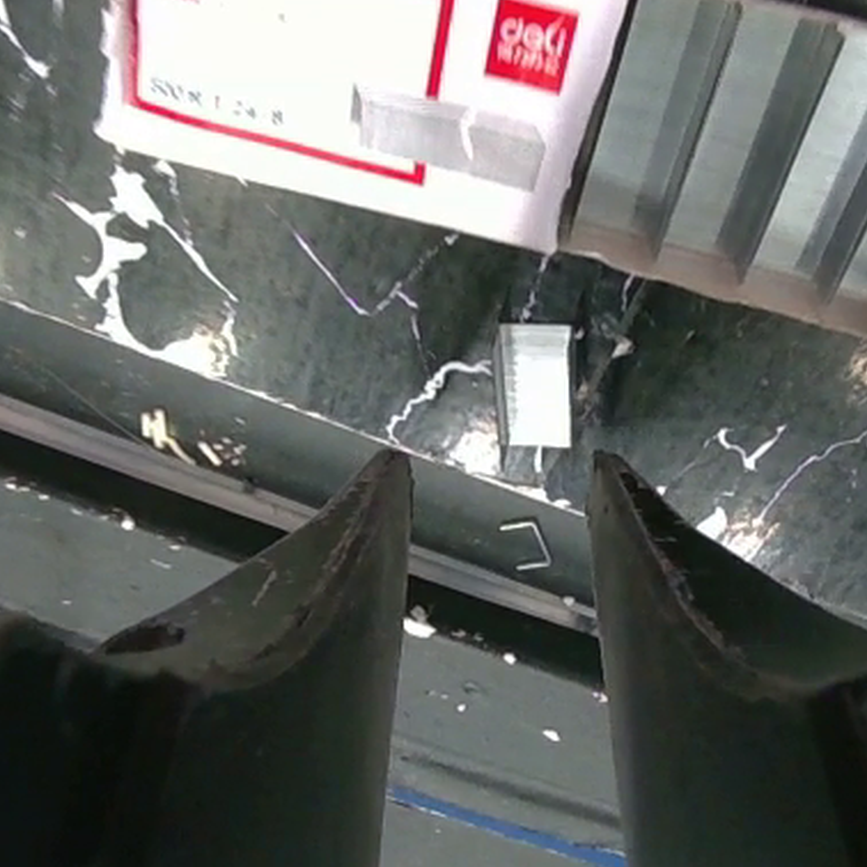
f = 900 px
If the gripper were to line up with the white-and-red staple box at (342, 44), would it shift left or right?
left
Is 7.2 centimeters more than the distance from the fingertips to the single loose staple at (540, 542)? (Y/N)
Y
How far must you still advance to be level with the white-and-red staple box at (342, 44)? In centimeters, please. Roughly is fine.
2 centimeters
